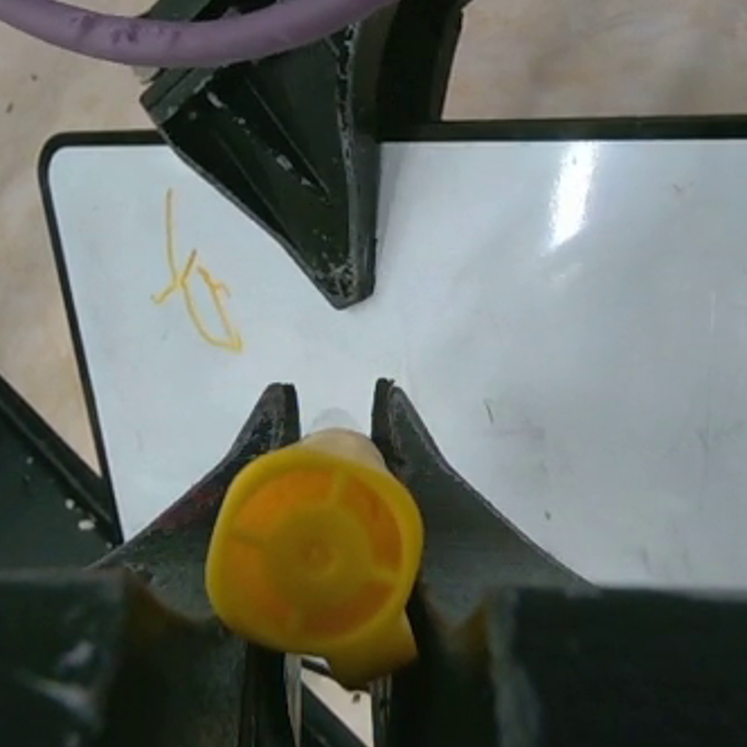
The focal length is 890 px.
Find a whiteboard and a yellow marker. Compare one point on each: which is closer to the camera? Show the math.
Whiteboard: pixel (640, 336), depth ≈ 23.1 cm
Yellow marker: pixel (313, 556), depth ≈ 7.3 cm
Depths: 7.3 < 23.1
Answer: yellow marker
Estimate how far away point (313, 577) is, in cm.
7.2
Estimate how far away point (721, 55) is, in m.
0.363
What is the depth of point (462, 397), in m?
0.266
